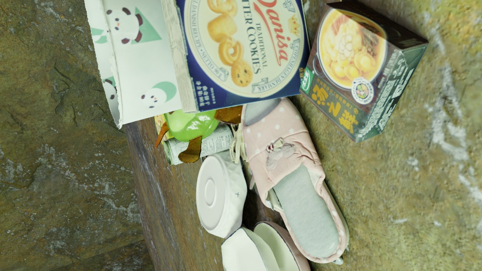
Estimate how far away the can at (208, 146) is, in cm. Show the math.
Endpoints: (165, 154), (232, 134)
True size ≈ 15.4 cm
Apparent size = √((232 − 165)² + (154 − 134)²) = 70 px
Focal length ≈ 350 px
Distance = focal length × true size / apparent size = 350 × 15.4 / 70 = 77.0 cm
